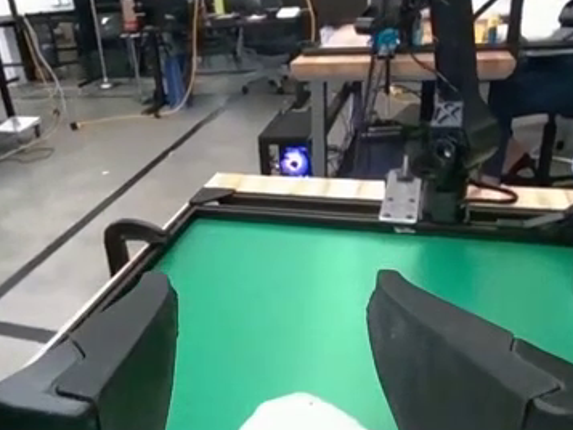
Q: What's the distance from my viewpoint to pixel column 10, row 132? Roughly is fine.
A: I'd say 13 feet.
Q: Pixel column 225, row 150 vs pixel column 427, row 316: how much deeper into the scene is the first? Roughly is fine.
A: 12 feet farther.
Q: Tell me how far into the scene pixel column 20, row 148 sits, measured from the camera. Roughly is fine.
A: 13 feet from the camera.
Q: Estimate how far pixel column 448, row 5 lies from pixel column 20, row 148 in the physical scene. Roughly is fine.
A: approx 14 feet
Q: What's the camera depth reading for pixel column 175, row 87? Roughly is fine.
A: Looks like 16 feet.
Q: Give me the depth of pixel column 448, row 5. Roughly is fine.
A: It's 2 feet away.
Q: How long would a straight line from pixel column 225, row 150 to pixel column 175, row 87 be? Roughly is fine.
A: They're about 4 feet apart.
